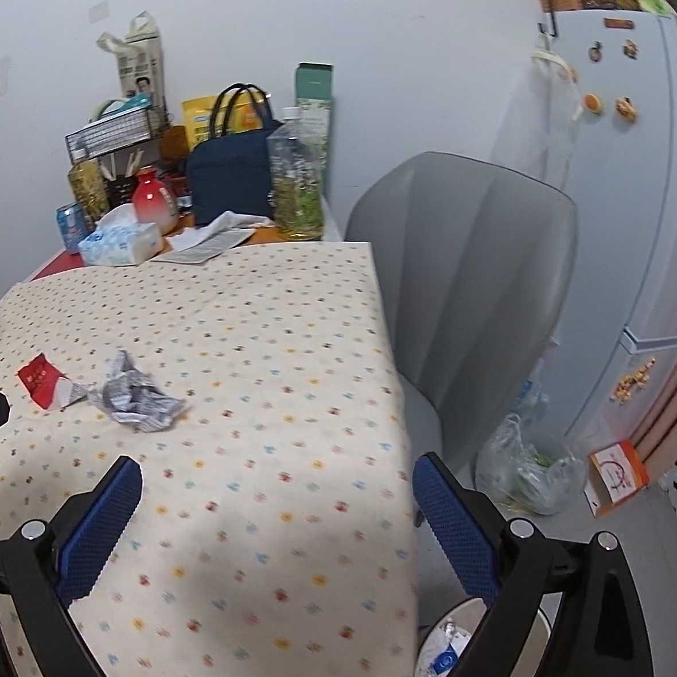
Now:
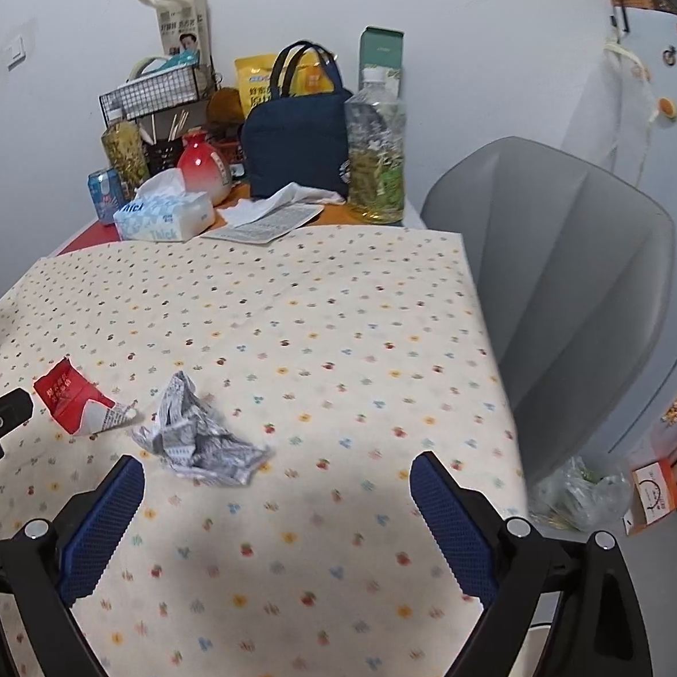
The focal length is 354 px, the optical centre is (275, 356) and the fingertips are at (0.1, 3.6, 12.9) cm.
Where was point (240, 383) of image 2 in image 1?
[172, 364]
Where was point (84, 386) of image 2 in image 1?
[56, 375]
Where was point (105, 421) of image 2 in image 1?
[72, 395]
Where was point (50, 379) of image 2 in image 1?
[30, 369]
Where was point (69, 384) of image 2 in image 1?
[44, 374]
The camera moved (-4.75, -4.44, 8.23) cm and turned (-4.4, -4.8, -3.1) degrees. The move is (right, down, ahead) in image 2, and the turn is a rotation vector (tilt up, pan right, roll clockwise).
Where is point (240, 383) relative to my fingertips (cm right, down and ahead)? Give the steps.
In image 1: (172, 364)
Lens distortion: small
Without the rotation = (172, 364) rotated by (4.4, 4.8, 3.1) degrees = (204, 332)
Shift in y = 332 - 383 = -51 px
Pixels from centre = 332 - 356 = -24 px
Depth = (focal length · move down - pixels from centre · move ahead) / shift = (354 · (-4.44) - (-24) · 8.23) / (-51) = (-1571.76 - (-197.52)) / (-51) = -1374.24 / (-51) = 26.9 cm
Right of the camera = (x - centre x) · depth / focal length = (240 - 275) · 26.9 / 354 = -2.7 cm
Down from the camera = (y - centre y) · depth / focal length = (383 - 356) · 26.9 / 354 = 2.1 cm
Offset = (right, down, depth) - fingertips = (-2.7, 2.1, 26.9) - (0.1, 3.6, 12.9) = (-2.8, -1.5, 14.0) cm
Would the fingertips close on that exact spot? no
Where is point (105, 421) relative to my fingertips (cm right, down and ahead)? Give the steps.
In image 1: (72, 395)
Lens distortion: noticeable, but triangulation still works here
Without the rotation = (72, 395) rotated by (4.4, 4.8, 3.1) degrees = (109, 357)
Shift in y = 357 - 421 = -64 px
Pixels from centre = 357 - 356 = 1 px
Depth = (focal length · move down - pixels from centre · move ahead) / shift = (354 · (-4.44) - 1 · 8.23) / (-64) = (-1571.76 - 8.23) / (-64) = -1579.99 / (-64) = 24.7 cm
Right of the camera ≈ -13.0 cm
Down from the camera ≈ 5.0 cm
Offset = (right, down, depth) - fingertips = (-13.0, 5.0, 24.7) - (0.1, 3.6, 12.9) = (-13.1, 1.4, 11.8) cm
Would the fingertips close on that exact spot? no
